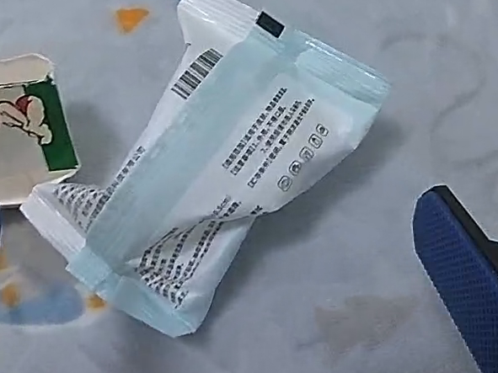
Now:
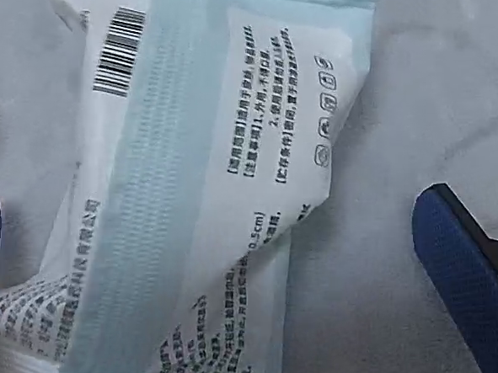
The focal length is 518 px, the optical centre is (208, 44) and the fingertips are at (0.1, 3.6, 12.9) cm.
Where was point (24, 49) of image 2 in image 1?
[133, 83]
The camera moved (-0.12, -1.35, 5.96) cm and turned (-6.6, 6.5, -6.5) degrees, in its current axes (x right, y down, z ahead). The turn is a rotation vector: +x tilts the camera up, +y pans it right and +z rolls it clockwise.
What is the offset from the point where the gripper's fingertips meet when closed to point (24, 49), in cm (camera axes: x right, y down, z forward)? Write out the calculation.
In image 1: (133, 83)
Lens distortion: too large to triangulate
Depth by eye ≈ 13.8 cm
Right of the camera ≈ -5.1 cm
Down from the camera ≈ 0.1 cm
From the fingertips = (right, down, depth) − fingertips = (-5.1, 0.1, 13.8) − (0.1, 3.6, 12.9) = (-5.2, -3.5, 0.9) cm
Between the fingers? no
